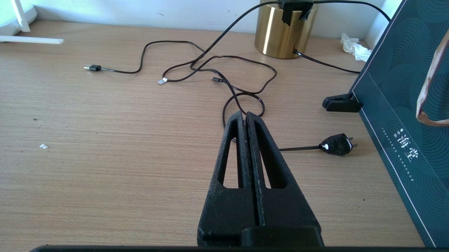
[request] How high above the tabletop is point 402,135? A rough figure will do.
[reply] About 5 centimetres.
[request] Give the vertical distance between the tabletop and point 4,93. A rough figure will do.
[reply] About 0 centimetres.
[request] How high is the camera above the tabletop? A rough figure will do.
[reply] About 27 centimetres.
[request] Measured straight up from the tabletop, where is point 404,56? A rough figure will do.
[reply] About 12 centimetres.
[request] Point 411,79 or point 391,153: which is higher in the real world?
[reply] Point 411,79.
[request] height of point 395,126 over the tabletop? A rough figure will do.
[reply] About 5 centimetres.
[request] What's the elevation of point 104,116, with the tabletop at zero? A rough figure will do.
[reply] About 0 centimetres.
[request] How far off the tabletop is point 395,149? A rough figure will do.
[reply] About 3 centimetres.
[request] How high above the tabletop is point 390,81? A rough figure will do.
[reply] About 8 centimetres.
